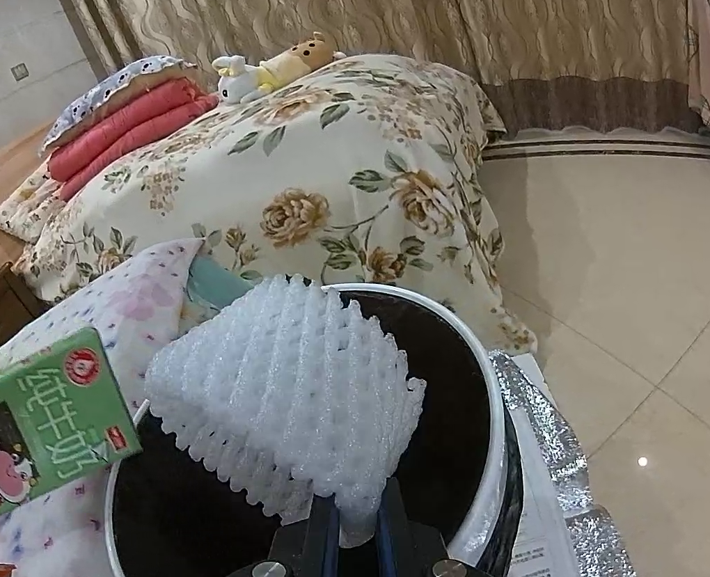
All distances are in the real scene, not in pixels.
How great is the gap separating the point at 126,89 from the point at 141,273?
3.839 feet

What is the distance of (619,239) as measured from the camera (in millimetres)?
946

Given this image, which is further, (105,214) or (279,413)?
(105,214)

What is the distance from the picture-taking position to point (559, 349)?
2.369ft

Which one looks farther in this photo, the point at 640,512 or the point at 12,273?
the point at 12,273

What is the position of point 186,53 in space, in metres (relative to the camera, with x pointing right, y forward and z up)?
(-0.801, 1.786, 1.211)

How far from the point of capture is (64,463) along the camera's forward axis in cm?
11.6

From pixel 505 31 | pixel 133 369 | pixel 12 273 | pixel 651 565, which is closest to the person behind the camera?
pixel 133 369

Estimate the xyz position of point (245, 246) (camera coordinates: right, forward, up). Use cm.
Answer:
(-23.1, 89.6, 9.6)

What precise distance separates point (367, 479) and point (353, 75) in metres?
0.991

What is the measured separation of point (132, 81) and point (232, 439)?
143.9 centimetres

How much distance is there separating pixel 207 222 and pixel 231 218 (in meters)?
0.068

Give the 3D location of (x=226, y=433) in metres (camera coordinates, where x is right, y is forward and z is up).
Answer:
(-0.032, 0.098, -0.035)

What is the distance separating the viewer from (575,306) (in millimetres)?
799

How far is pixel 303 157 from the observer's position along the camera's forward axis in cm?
79.1

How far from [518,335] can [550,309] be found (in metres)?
0.134

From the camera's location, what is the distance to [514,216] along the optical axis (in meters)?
1.146

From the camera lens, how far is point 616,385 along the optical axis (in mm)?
619

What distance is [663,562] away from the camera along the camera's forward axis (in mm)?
369

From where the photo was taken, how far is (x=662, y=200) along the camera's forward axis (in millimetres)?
1047

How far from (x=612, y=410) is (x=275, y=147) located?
76.9 cm

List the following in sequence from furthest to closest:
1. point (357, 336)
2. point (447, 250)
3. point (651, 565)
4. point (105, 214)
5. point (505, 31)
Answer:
1. point (505, 31)
2. point (105, 214)
3. point (447, 250)
4. point (651, 565)
5. point (357, 336)

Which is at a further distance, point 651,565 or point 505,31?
point 505,31
